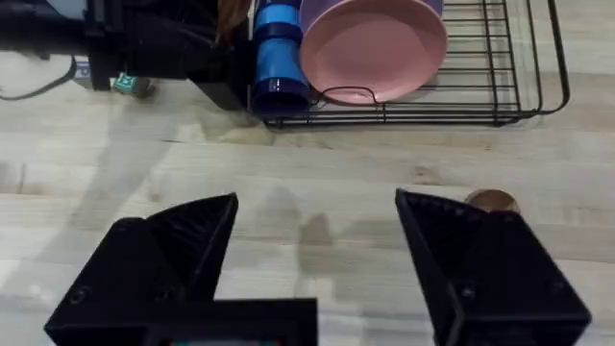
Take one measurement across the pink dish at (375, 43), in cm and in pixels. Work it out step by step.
Actual span ≈ 17.4 cm
Opposite edges: (300, 51), (445, 51)
Span in pixels = 445 - 300 = 145 px
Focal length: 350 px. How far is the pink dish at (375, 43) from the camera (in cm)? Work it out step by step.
Depth = focal length · actual span / span in pixels = 350 · 17.4 / 145 = 42.0 cm
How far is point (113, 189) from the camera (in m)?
0.51
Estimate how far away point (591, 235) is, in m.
0.47
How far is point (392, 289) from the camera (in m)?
0.46
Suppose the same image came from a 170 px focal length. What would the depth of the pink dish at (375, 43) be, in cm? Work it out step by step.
Depth = focal length · actual span / span in pixels = 170 · 17.4 / 145 = 20.4 cm
